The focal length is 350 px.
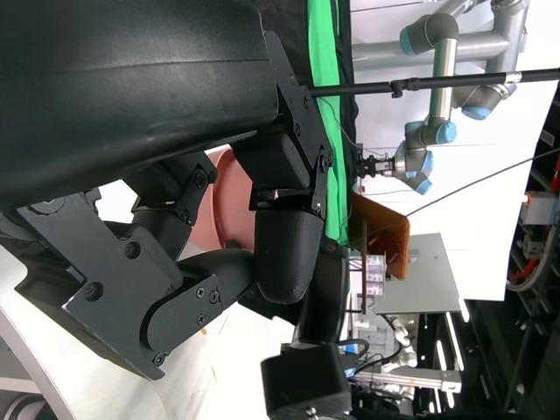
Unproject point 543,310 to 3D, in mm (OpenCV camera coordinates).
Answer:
(2599, 1005, 3444)

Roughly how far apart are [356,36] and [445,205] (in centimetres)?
119.0

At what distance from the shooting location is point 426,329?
185.26 inches

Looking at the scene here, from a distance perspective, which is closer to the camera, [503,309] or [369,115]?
[369,115]

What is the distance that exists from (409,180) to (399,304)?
543mm

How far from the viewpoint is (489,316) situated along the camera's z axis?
4171 mm

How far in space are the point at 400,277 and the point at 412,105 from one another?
1144 mm

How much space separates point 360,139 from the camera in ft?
6.96

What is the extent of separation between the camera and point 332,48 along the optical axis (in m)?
0.86

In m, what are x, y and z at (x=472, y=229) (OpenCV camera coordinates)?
(1.230, 0.129, 2.266)

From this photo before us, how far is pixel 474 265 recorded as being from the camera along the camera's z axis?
2.40 m

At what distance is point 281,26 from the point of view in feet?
2.58

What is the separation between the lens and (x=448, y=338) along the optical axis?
4.56 meters

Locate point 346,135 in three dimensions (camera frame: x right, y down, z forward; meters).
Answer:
(0.214, -0.262, 1.211)

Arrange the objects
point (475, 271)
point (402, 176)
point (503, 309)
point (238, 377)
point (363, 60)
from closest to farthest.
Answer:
point (238, 377) → point (402, 176) → point (363, 60) → point (475, 271) → point (503, 309)

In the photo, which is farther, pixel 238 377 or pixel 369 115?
pixel 369 115

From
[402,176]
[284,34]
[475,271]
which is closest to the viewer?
[284,34]

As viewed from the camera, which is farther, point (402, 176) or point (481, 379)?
point (481, 379)

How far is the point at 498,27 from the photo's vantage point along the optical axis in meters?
1.56

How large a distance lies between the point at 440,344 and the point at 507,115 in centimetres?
355.1

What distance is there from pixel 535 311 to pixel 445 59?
3.31m

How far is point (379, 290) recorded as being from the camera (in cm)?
114.7

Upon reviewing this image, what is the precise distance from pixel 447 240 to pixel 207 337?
2261 millimetres
